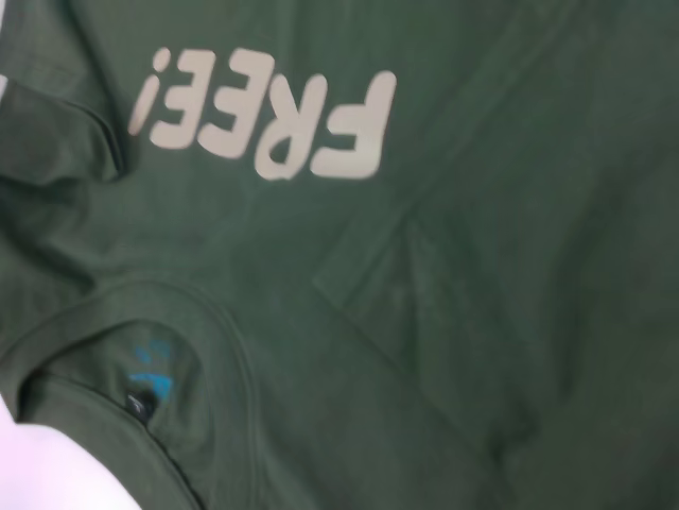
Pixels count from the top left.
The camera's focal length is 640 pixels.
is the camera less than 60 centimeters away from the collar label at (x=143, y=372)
yes

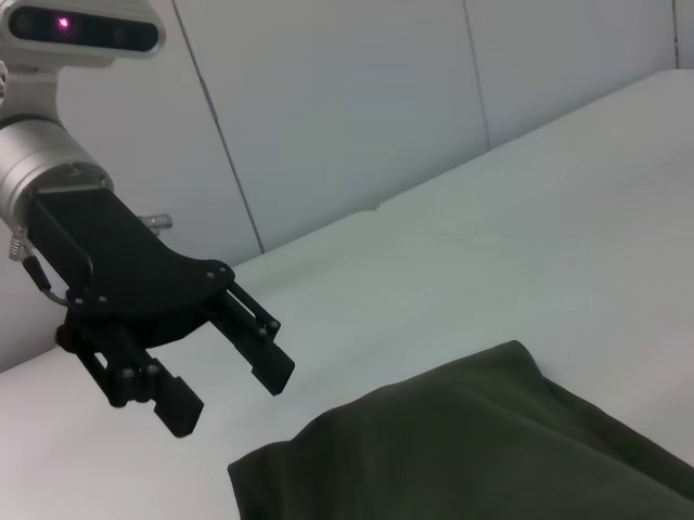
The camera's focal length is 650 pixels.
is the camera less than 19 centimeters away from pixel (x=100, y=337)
no

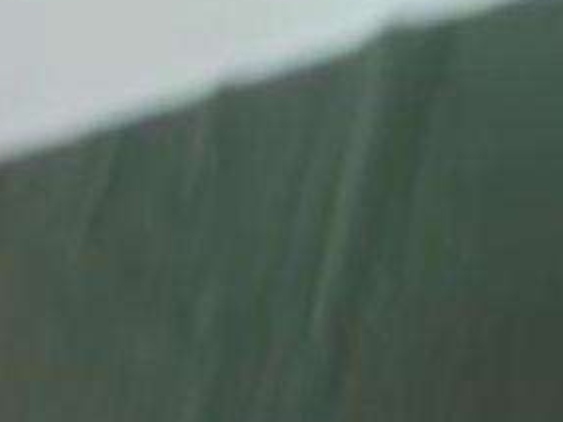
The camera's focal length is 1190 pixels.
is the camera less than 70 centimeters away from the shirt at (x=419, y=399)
yes

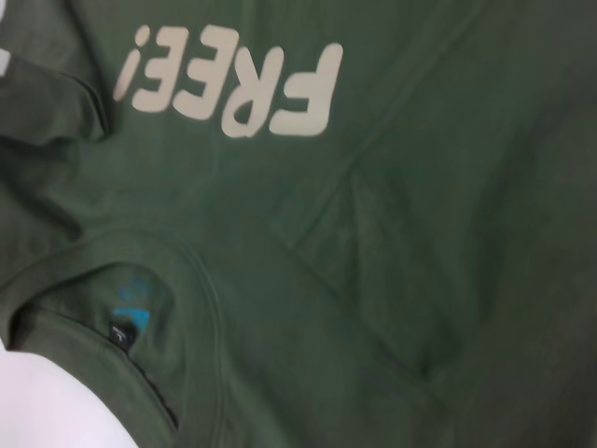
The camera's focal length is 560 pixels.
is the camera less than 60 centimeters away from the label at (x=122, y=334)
yes

